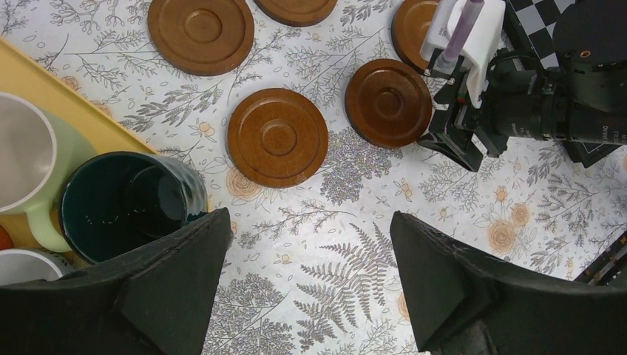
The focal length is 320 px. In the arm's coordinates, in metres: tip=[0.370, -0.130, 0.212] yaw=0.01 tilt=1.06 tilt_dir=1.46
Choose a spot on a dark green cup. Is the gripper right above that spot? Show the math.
Dark green cup: at (134, 196)
Spot straight below the gripper: (272, 229)
Offset right in the image ≈ -0.133 m
Offset up in the image ≈ 0.028 m
Image right, in the arm's axes = (cos(yaw), sin(yaw)) = (cos(0.01), sin(0.01)) = (1.000, 0.010)
Image up, in the arm's axes = (-sin(yaw), cos(yaw)) = (-0.010, 1.000)
Move = offset right × image right + offset up × image up = -0.133 × (1.000, 0.010) + 0.028 × (-0.010, 1.000) = (-0.133, 0.027) m
New position = tip + move = (0.370, -0.130) + (-0.133, 0.027) = (0.237, -0.103) m
Distance to move = √((-0.133)² + 0.027²) = 0.136 m
Lined up (within 0.02 m)? 0.136 ≥ 0.02, so no
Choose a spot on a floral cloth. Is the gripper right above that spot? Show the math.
Floral cloth: at (310, 299)
Spot straight below the gripper: (272, 229)
Offset right in the image ≈ 0.042 m
Offset up in the image ≈ -0.074 m
Image right, in the arm's axes = (cos(yaw), sin(yaw)) = (cos(0.01), sin(0.01)) = (1.000, 0.010)
Image up, in the arm's axes = (-sin(yaw), cos(yaw)) = (-0.010, 1.000)
Move = offset right × image right + offset up × image up = 0.042 × (1.000, 0.010) + (-0.074) × (-0.010, 1.000) = (0.043, -0.074) m
New position = tip + move = (0.370, -0.130) + (0.043, -0.074) = (0.413, -0.204) m
Distance to move = √(0.043² + (-0.074)²) = 0.086 m
Lined up (within 0.02 m)? 0.086 ≥ 0.02, so no
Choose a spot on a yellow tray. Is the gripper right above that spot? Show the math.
Yellow tray: at (26, 80)
Spot straight below the gripper: (272, 229)
Offset right in the image ≈ -0.241 m
Offset up in the image ≈ 0.138 m
Image right, in the arm's axes = (cos(yaw), sin(yaw)) = (cos(0.01), sin(0.01)) = (1.000, 0.010)
Image up, in the arm's axes = (-sin(yaw), cos(yaw)) = (-0.010, 1.000)
Move = offset right × image right + offset up × image up = -0.241 × (1.000, 0.010) + 0.138 × (-0.010, 1.000) = (-0.242, 0.136) m
New position = tip + move = (0.370, -0.130) + (-0.242, 0.136) = (0.128, 0.006) m
Distance to move = √((-0.242)² + 0.136²) = 0.278 m
Lined up (within 0.02 m)? 0.278 ≥ 0.02, so no
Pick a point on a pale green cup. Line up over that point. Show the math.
Pale green cup: at (31, 127)
Spot straight below the gripper: (272, 229)
Offset right in the image ≈ -0.191 m
Offset up in the image ≈ 0.073 m
Image right, in the arm's axes = (cos(yaw), sin(yaw)) = (cos(0.01), sin(0.01)) = (1.000, 0.010)
Image up, in the arm's axes = (-sin(yaw), cos(yaw)) = (-0.010, 1.000)
Move = offset right × image right + offset up × image up = -0.191 × (1.000, 0.010) + 0.073 × (-0.010, 1.000) = (-0.192, 0.071) m
New position = tip + move = (0.370, -0.130) + (-0.192, 0.071) = (0.178, -0.059) m
Distance to move = √((-0.192)² + 0.071²) = 0.205 m
Lined up already (within 0.02 m)? 0.205 ≥ 0.02, so no
